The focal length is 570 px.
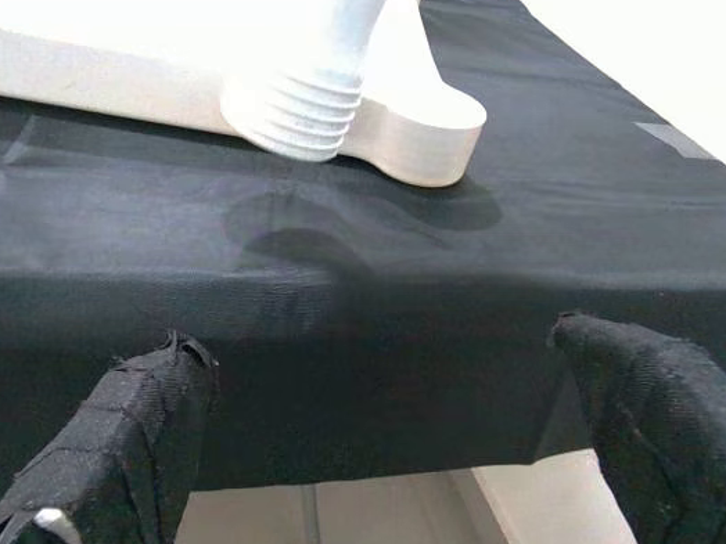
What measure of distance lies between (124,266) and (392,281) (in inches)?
4.00

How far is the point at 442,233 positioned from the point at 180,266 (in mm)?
117

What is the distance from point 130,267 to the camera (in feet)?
0.67

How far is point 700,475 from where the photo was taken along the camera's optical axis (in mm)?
69

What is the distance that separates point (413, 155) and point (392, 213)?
0.04 metres

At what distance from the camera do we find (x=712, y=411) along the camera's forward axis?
0.07 m

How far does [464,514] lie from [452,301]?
76.9 centimetres

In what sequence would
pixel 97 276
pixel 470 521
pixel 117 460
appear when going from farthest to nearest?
pixel 470 521 > pixel 97 276 > pixel 117 460

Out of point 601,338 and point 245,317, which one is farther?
point 245,317

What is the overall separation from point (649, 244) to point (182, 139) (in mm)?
243

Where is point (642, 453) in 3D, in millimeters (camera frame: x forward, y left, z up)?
(81, -40, -26)

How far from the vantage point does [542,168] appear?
0.34 meters

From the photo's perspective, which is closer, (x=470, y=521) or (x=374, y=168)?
(x=374, y=168)

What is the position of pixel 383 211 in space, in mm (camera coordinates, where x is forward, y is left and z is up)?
(265, -9, 28)

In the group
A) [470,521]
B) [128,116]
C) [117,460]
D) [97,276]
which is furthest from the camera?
[470,521]

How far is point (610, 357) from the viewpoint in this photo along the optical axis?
3.51 inches

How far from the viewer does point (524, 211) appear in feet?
0.97

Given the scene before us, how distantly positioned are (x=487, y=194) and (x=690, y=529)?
9.55 inches

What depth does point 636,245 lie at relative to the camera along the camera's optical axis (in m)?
0.29

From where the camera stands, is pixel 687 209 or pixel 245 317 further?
pixel 687 209

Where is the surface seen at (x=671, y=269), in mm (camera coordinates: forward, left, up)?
(277, -151, 1)

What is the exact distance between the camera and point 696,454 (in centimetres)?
7.0

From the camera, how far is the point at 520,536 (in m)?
0.82
